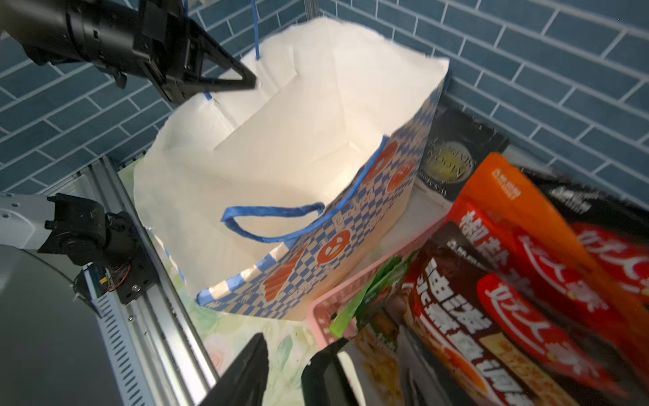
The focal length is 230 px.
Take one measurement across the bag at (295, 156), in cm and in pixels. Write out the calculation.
Actual span ≈ 30.5 cm
Edge pixels: (182, 273), (402, 47)
Span in the image = √((402 − 182)² + (273 − 47)²) = 315 px
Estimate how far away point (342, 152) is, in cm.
42.4
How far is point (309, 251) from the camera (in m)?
0.219
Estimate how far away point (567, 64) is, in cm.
39.4
